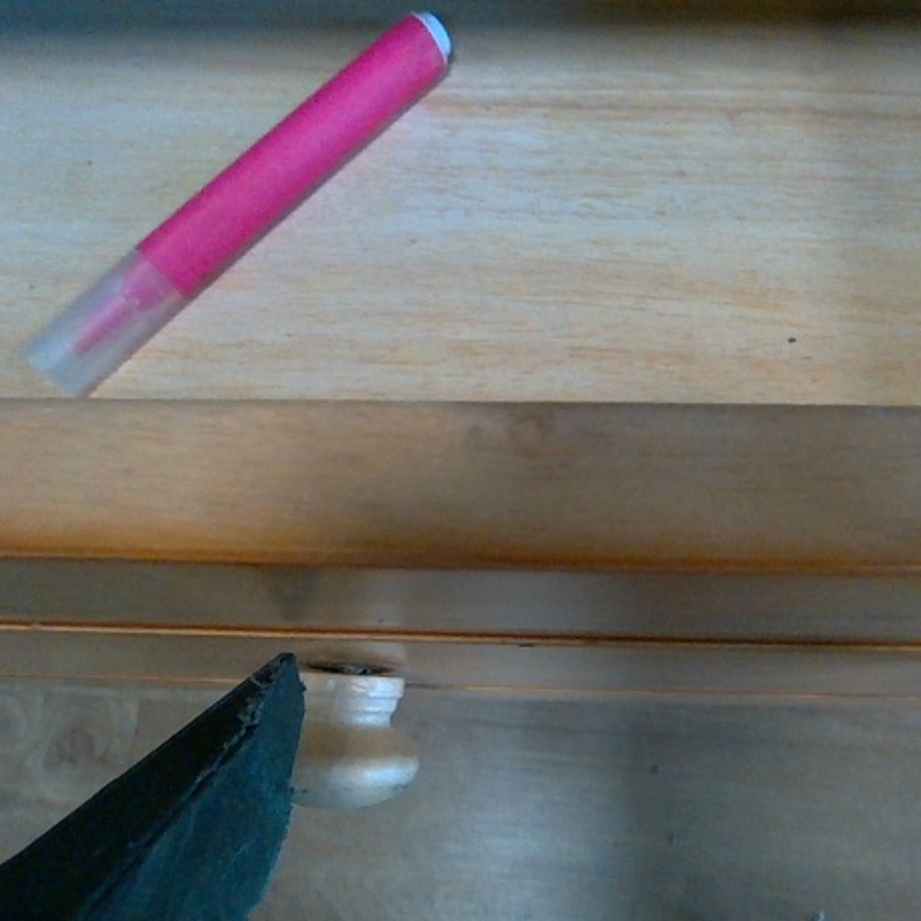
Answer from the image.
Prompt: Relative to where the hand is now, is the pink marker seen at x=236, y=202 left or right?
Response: My answer: left.

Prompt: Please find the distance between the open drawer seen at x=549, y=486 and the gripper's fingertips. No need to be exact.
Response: Something like 4 cm.

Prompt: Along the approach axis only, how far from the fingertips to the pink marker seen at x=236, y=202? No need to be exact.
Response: Estimated 12 cm.

